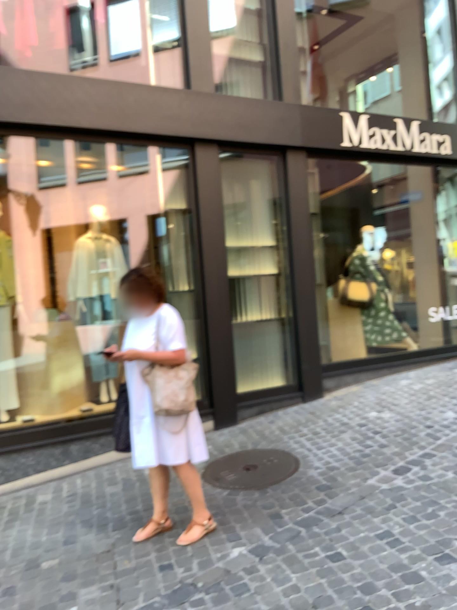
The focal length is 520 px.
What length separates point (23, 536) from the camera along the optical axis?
3.30 meters

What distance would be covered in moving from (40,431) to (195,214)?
94.1 inches

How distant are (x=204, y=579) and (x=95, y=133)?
3.63 m

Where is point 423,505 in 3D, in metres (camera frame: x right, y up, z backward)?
(1.10, -1.14, -2.91)

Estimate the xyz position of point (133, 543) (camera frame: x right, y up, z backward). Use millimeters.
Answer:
(-557, -1389, -2986)

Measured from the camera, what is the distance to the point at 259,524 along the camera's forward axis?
3027mm

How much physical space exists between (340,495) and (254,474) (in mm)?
746

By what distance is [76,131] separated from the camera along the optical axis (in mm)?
4430

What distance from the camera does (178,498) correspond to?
3434 millimetres

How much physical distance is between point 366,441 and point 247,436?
3.48 feet

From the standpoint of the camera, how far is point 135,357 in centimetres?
293

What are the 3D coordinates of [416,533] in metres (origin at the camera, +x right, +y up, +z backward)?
(0.95, -1.17, -2.62)

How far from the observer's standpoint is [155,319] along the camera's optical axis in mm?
2963

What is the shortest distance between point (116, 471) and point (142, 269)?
1880mm

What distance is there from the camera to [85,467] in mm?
4293

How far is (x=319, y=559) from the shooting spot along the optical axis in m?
2.56

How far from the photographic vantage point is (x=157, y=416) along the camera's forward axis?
114 inches
